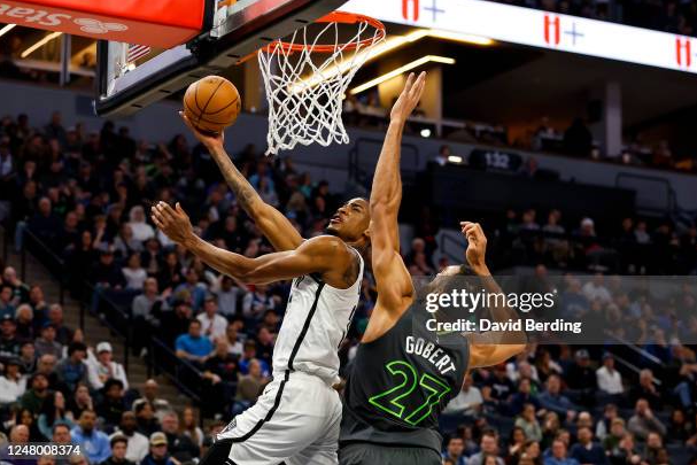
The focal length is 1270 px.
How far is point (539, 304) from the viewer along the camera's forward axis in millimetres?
11367

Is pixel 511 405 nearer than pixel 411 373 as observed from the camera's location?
No

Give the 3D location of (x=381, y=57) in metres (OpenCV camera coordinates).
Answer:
(0.60, -3.13, 22.78)

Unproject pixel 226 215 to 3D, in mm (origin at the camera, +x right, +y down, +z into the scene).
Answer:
(-1625, -230, 16938)

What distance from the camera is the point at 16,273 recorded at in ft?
51.2

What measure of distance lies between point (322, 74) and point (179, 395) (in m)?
7.22

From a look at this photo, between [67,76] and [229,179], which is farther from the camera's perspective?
[67,76]

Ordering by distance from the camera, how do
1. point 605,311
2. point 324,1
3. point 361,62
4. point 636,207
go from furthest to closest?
point 636,207, point 605,311, point 361,62, point 324,1

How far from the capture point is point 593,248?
2025cm

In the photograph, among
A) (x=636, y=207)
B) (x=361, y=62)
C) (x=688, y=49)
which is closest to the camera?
(x=361, y=62)

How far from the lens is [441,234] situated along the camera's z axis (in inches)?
803

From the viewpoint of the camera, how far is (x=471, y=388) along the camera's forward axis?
1466cm

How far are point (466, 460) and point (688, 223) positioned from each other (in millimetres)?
11408

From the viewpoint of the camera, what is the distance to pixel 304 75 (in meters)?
8.25

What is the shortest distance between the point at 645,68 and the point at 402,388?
19.2 meters

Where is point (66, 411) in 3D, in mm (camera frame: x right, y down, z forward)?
(-2553, 1619, 11471)

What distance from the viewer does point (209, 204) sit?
17.1 metres

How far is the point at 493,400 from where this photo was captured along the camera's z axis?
1517 centimetres

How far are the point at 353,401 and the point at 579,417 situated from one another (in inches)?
375

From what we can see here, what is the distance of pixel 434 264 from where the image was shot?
64.3ft

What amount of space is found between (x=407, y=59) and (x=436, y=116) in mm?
1374

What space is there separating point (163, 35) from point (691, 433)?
1149 centimetres

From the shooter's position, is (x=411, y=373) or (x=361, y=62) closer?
(x=411, y=373)
